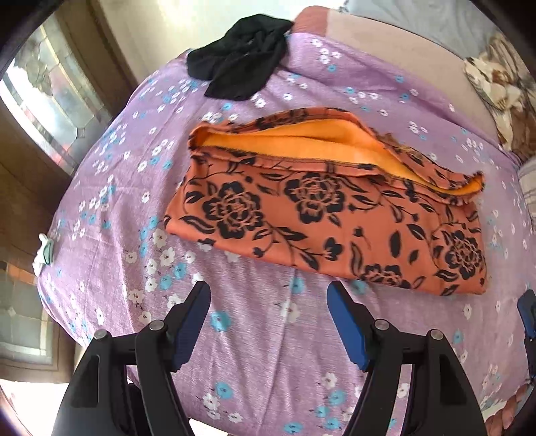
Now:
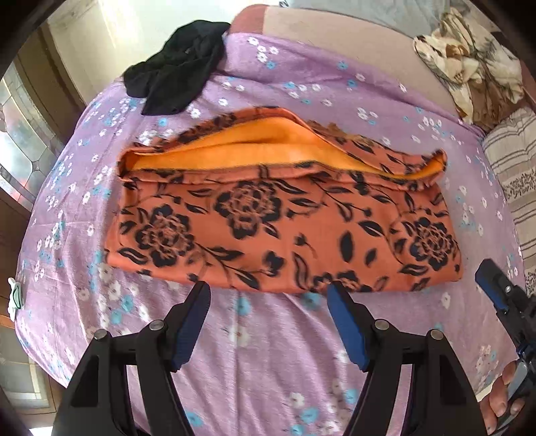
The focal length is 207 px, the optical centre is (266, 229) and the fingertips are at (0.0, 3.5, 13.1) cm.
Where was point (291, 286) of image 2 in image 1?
[346, 272]
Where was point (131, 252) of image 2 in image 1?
[197, 221]
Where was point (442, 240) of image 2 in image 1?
[472, 254]
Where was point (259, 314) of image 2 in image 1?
[311, 294]
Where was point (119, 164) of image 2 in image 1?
[191, 138]
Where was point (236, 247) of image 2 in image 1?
[301, 230]
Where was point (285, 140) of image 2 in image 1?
[349, 142]
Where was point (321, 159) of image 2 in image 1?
[380, 164]
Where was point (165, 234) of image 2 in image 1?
[234, 208]
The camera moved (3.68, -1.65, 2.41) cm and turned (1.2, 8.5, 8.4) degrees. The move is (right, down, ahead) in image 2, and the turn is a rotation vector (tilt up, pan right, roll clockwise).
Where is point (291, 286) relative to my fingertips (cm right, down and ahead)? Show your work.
Match in image 1: (346, 272)
Lens distortion: too large to triangulate
Depth ≈ 19.9 cm
Right of the camera ≈ 2.5 cm
Down from the camera ≈ 5.7 cm
Offset = (right, down, depth) - fingertips = (2.5, 5.7, 19.9) - (0.0, 3.5, 13.1) = (2.5, 2.2, 6.8) cm
Between the fingers? no
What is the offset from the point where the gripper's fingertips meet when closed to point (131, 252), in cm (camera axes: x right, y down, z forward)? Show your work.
Match in image 1: (197, 221)
Lens distortion: too large to triangulate
Depth ≈ 19.9 cm
Right of the camera ≈ -15.4 cm
Down from the camera ≈ 2.7 cm
Offset = (right, down, depth) - fingertips = (-15.4, 2.7, 19.9) - (0.0, 3.5, 13.1) = (-15.4, -0.8, 6.8) cm
Between the fingers? no
